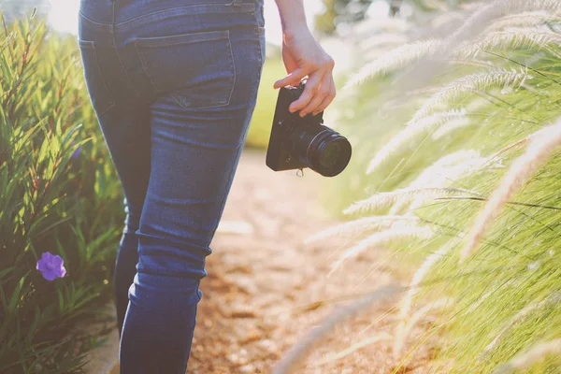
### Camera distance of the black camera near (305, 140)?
Roughly 120.7 cm

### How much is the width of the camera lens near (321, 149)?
Roughly 6.3 cm

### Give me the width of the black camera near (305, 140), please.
Roughly 12.6 cm

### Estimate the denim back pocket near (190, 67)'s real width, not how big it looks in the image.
Roughly 12.6 cm

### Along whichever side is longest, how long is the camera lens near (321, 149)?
Roughly 9.0 cm

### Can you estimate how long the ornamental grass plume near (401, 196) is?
Roughly 19.3 cm

